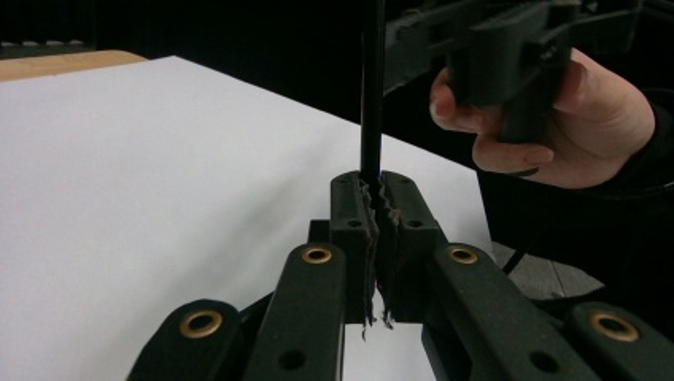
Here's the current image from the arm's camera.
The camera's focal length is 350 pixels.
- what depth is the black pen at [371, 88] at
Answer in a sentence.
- The camera is separated from the black pen at [371, 88] by 10.4 cm.
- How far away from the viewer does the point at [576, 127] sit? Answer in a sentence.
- The estimated depth of the point at [576, 127] from the camera is 20.3 cm.
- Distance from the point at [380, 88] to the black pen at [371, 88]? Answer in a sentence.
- In the real scene, the black pen at [371, 88] and the point at [380, 88] are separated by 0.3 cm, point to point.
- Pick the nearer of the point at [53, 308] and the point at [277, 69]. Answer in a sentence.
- From the camera's viewpoint, the closer of the point at [53, 308] and the point at [277, 69] is the point at [53, 308].
